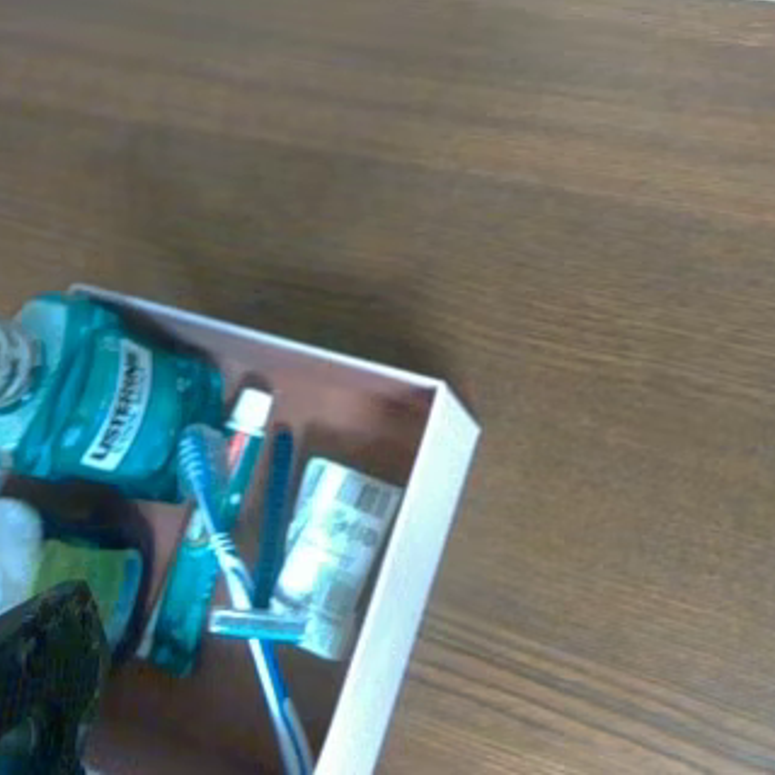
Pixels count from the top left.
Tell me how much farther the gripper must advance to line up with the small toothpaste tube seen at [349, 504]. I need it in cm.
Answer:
23.8 cm
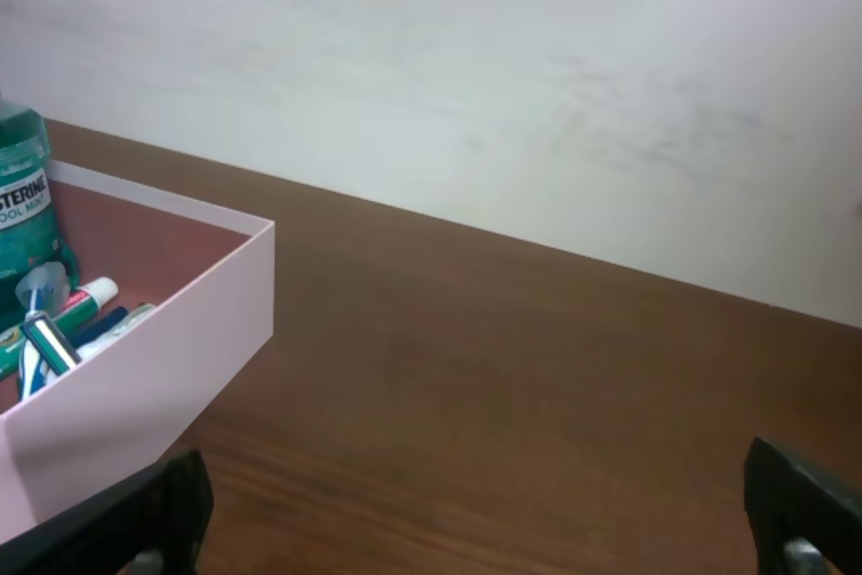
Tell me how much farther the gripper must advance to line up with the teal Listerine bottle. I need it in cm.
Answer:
21.9 cm
